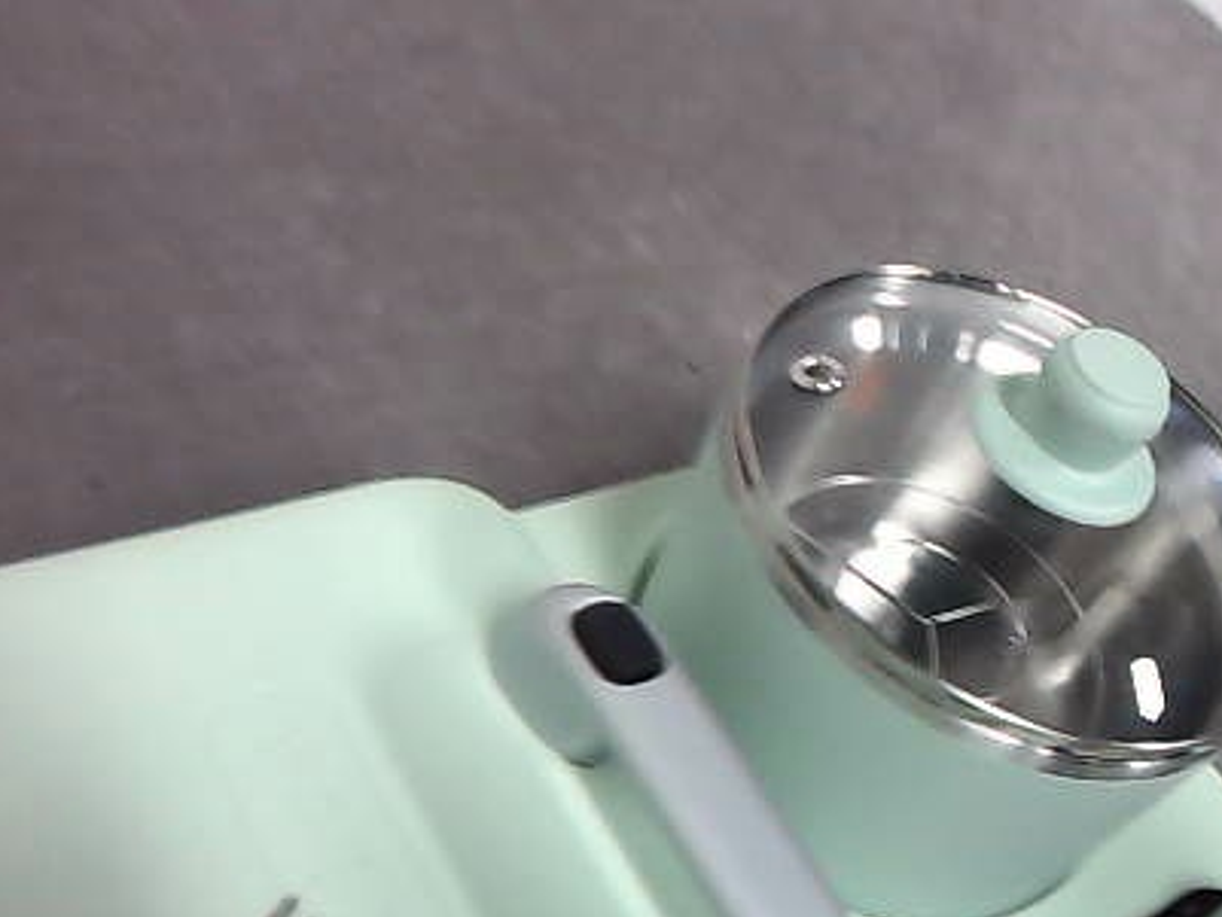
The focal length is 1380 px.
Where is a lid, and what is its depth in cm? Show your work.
Location: (1135, 522)
Edge pixels: (924, 711), (1104, 334)
Span in pixels = √((1104 - 924)² + (711 - 334)²) = 418 px
Physical span ≈ 9.8 cm
Depth = focal length · physical span / span in pixels = 1380 · 9.8 / 418 = 32.4 cm
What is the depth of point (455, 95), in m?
0.60
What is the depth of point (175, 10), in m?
0.57
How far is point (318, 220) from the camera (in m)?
0.53
